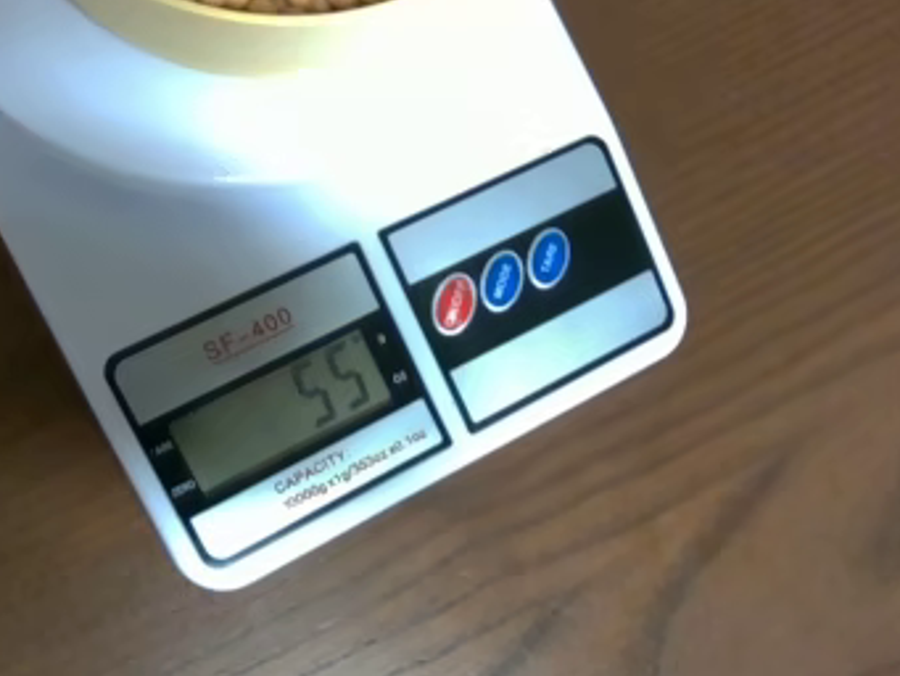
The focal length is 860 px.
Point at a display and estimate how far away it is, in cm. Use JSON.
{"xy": [291, 407], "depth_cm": 20.6}
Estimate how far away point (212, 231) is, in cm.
20.0
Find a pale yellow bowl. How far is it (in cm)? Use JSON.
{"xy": [209, 38], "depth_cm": 15.3}
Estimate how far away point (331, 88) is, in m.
0.190
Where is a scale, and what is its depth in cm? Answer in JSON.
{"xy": [339, 249], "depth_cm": 20.8}
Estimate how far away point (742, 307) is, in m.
0.256
